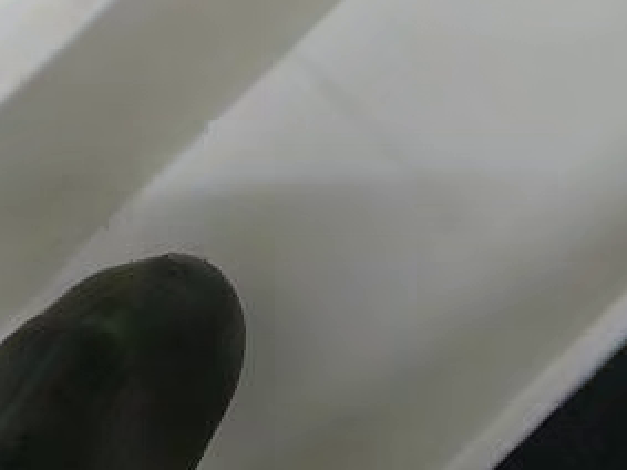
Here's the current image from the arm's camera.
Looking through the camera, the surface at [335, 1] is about 121 mm away.
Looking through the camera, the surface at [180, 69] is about 112 mm away.
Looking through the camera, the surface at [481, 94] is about 113 mm away.
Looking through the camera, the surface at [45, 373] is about 70 mm away.
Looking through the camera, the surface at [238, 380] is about 101 mm away.
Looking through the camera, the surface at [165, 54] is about 109 mm away.
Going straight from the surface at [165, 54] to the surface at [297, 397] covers 43 mm.
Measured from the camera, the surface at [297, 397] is 108 mm away.
